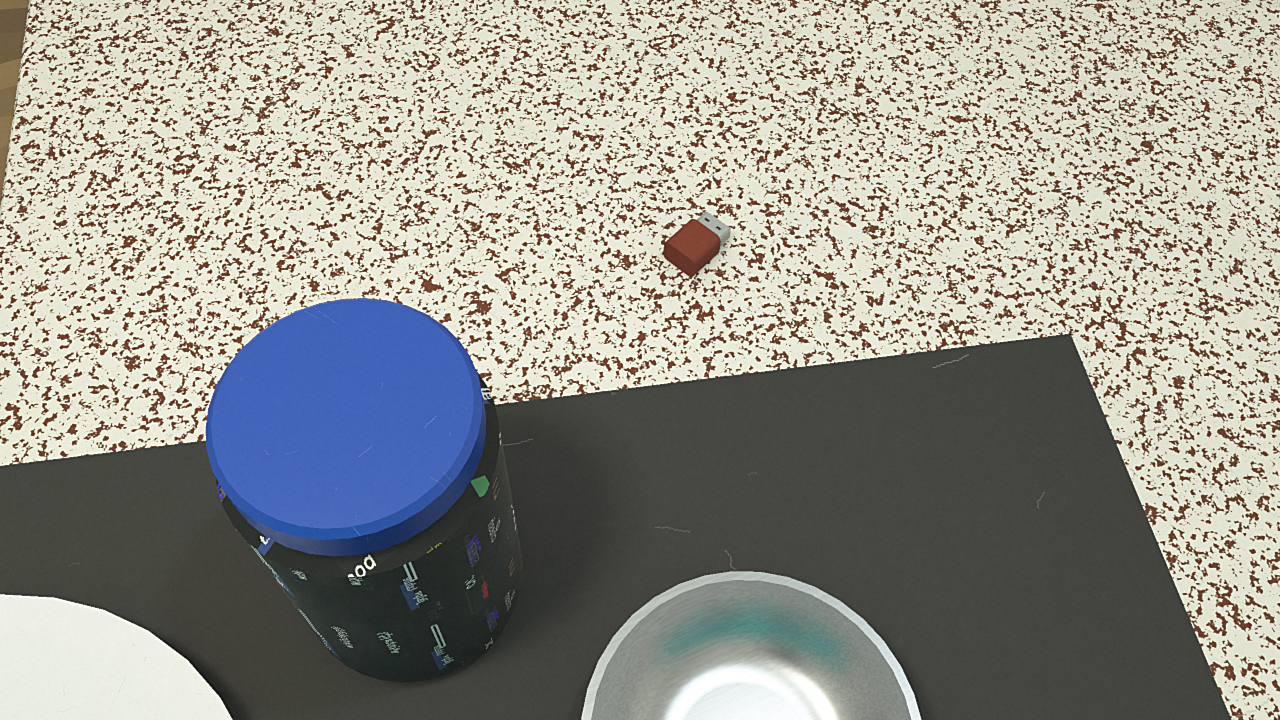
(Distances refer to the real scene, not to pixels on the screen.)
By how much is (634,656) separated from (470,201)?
0.214 m

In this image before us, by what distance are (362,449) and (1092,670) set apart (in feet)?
0.858

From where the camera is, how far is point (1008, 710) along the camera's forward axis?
37.1cm

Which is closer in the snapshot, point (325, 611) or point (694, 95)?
point (325, 611)

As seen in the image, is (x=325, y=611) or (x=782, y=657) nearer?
(x=325, y=611)

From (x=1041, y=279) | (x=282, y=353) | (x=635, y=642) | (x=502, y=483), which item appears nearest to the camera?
(x=282, y=353)

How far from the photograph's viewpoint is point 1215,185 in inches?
19.38

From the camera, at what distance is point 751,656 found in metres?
0.372

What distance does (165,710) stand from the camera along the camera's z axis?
13.68 inches

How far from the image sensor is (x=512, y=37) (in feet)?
1.726

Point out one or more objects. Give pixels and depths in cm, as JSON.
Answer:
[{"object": "jar", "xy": [371, 484], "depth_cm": 26.8}]

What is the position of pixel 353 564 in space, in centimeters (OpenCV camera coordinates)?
(-7.1, 5.1, 27.6)

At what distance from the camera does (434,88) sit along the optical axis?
0.508m

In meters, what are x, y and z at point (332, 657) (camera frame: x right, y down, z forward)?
(-0.104, 0.100, 0.373)

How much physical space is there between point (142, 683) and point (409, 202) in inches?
8.59

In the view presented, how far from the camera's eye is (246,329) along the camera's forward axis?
43.9 cm

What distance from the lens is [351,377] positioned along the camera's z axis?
283mm

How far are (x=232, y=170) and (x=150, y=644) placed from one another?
0.707 ft
